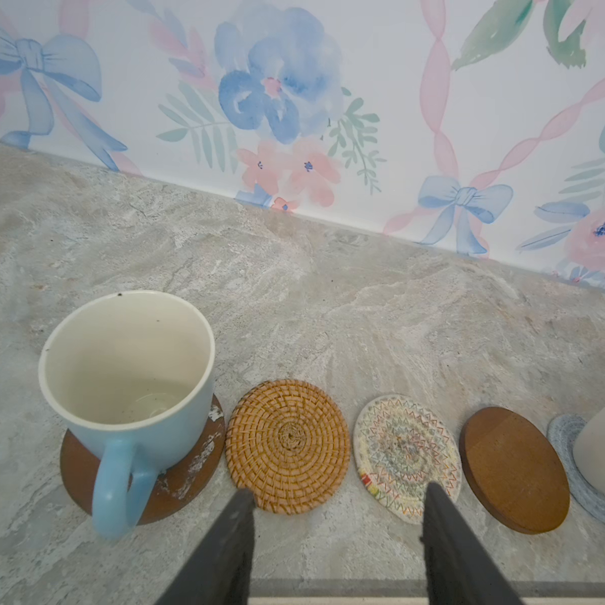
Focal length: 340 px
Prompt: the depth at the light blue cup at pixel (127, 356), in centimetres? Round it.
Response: 23 cm.

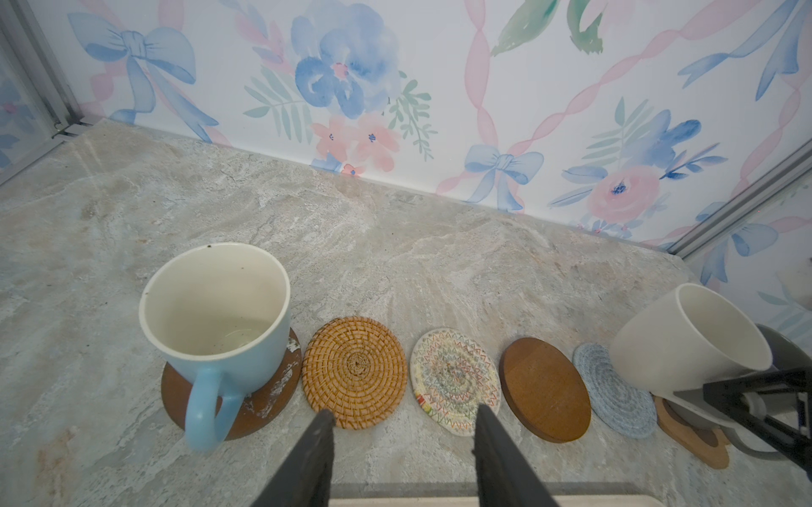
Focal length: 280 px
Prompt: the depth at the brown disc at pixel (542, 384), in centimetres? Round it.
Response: 33 cm.

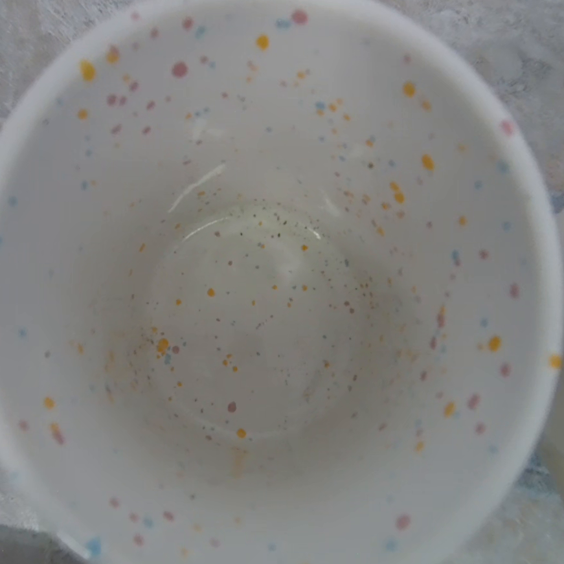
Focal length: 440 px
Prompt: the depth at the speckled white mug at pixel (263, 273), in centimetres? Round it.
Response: 15 cm.

